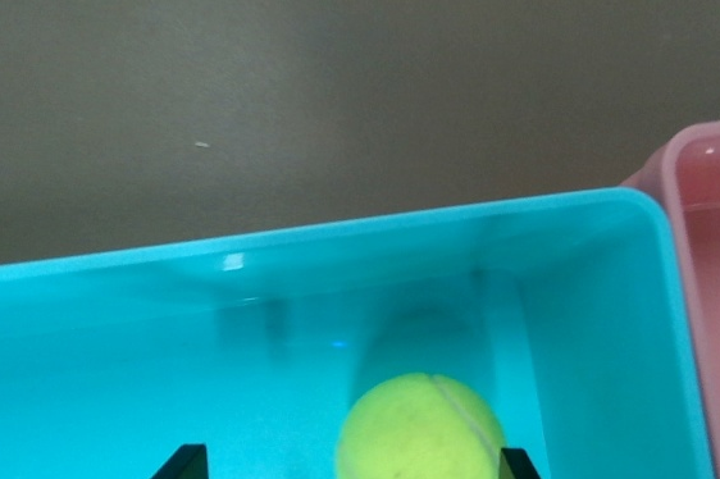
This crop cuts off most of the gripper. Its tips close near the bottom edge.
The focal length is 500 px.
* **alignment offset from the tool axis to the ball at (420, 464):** right 0.021 metres / down 0.003 metres
